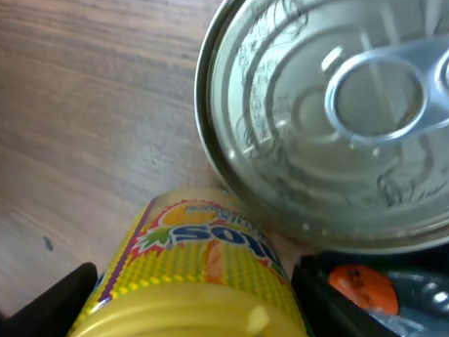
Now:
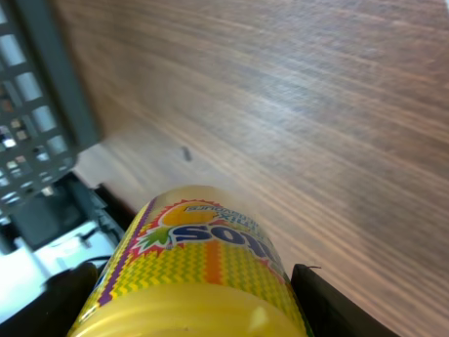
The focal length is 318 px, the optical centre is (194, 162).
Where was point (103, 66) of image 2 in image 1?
out of view
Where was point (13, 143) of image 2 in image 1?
out of view
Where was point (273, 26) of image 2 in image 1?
[115, 138]
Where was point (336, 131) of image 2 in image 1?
hidden
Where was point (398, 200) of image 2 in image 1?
hidden
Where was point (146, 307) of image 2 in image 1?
on the gripper
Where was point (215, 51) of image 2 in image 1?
[67, 151]
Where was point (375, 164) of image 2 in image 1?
hidden
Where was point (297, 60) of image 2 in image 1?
[137, 166]
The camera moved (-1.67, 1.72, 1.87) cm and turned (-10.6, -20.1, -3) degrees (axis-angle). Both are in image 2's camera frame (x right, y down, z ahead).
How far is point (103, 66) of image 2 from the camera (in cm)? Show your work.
In image 1: out of view, so can't triangulate
Estimated depth ≈ 28.4 cm
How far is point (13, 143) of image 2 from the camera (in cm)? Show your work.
In image 1: out of view, so can't triangulate
Estimated depth ≈ 31.6 cm
